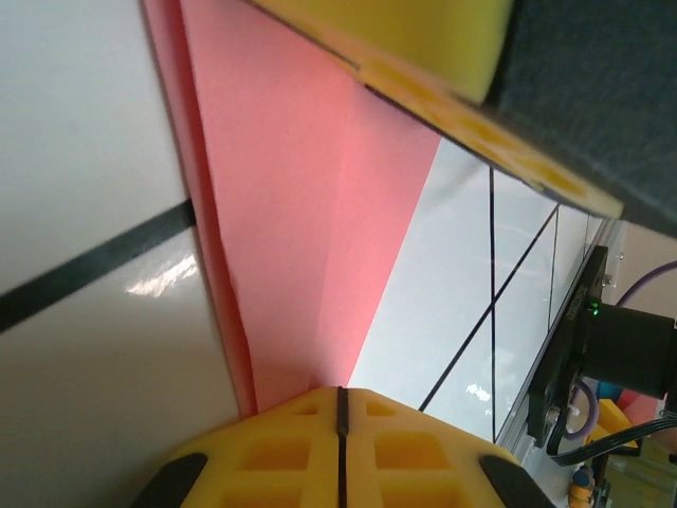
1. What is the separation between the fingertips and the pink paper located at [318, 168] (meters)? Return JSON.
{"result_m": 0.053}
